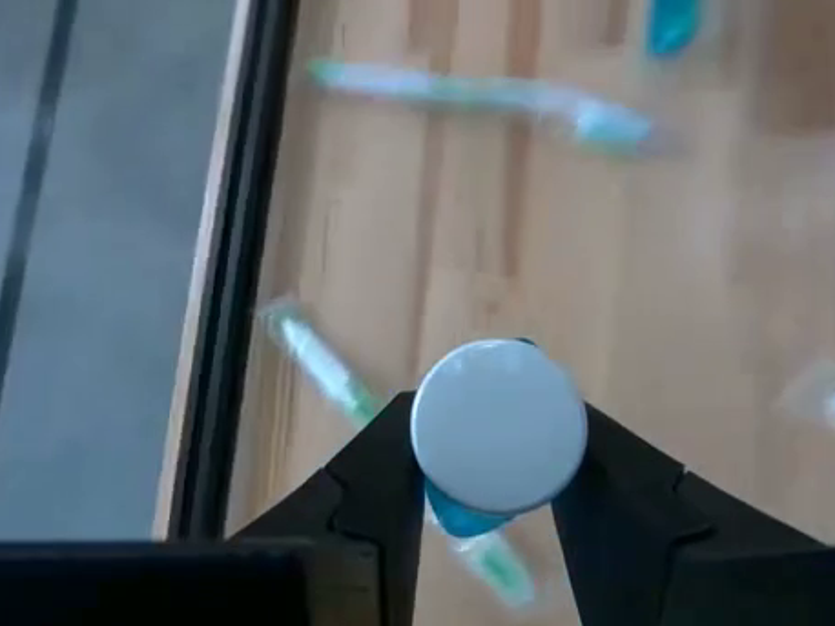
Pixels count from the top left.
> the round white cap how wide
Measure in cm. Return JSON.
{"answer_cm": 2.2}
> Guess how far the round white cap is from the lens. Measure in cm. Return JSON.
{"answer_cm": 7.6}
